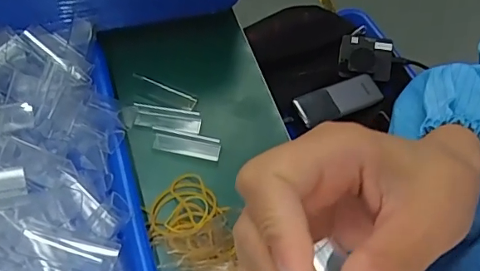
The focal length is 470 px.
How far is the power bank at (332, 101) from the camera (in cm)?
66.2
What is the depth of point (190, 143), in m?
0.357
